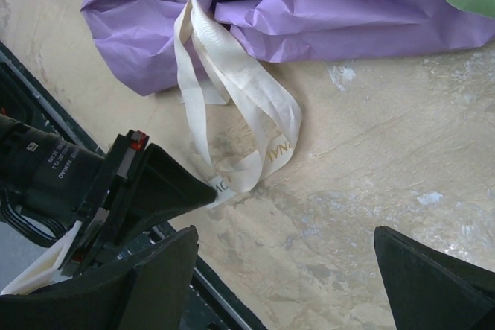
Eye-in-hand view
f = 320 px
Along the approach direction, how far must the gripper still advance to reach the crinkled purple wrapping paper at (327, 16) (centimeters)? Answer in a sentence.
The along-axis distance from the fingertips to the crinkled purple wrapping paper at (327, 16) works out to 8.8 cm.

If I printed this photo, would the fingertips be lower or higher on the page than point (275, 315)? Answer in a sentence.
The fingertips are higher in the photo.

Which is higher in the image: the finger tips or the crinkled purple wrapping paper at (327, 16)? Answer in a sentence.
In the image, the crinkled purple wrapping paper at (327, 16) appears higher than the finger tips.

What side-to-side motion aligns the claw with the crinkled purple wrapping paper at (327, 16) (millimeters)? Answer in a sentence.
The off-center distance of the crinkled purple wrapping paper at (327, 16) from the gripper centerline is 23 mm to the right.

